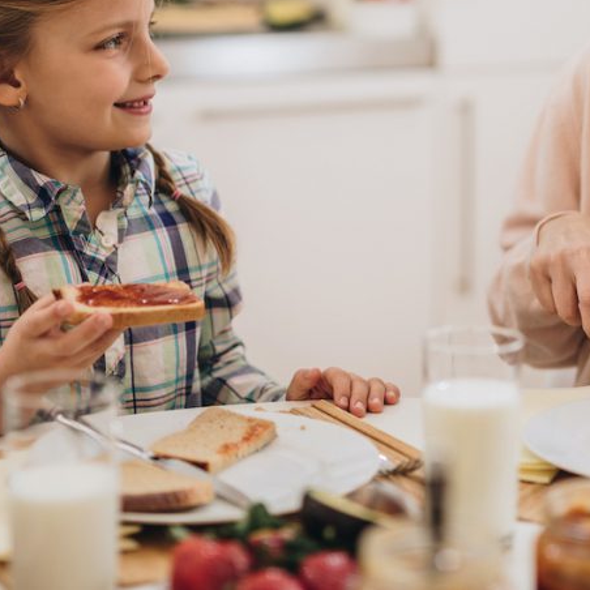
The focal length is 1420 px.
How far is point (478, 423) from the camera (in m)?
1.018
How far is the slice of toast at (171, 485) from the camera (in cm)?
104.7
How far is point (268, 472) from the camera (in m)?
1.156
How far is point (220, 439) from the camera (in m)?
1.181
